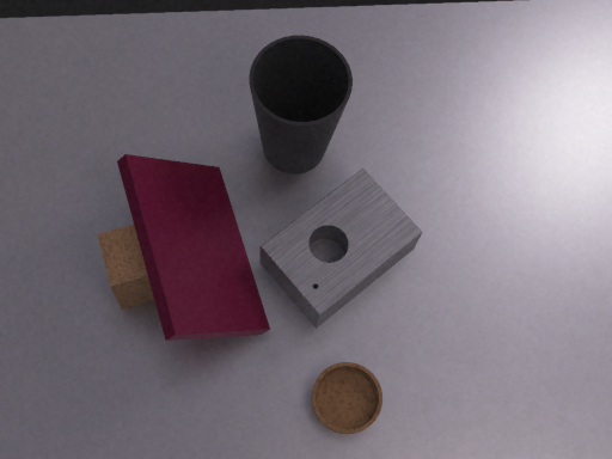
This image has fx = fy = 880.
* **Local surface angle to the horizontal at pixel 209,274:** 43°
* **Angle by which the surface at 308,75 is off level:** 84°
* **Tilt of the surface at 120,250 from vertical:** 90°
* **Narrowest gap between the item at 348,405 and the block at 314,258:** 1.4 inches
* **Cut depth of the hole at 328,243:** 1.2 inches
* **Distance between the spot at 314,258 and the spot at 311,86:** 5.8 inches
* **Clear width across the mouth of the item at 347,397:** 1.9 inches
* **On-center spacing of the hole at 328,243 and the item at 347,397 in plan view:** 4.6 inches
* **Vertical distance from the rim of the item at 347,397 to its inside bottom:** 0.4 inches
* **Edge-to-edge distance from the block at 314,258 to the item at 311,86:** 1.3 inches
